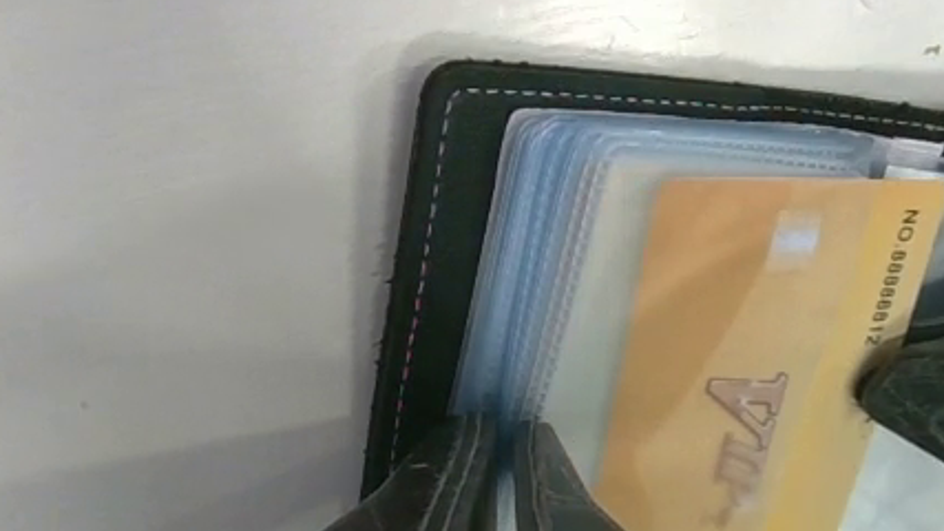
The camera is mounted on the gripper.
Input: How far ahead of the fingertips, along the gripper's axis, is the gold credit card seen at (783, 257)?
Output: 2.7 cm
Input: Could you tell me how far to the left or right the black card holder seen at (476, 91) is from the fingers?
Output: left: 0.3 cm
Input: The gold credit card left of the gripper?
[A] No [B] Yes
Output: [A] No
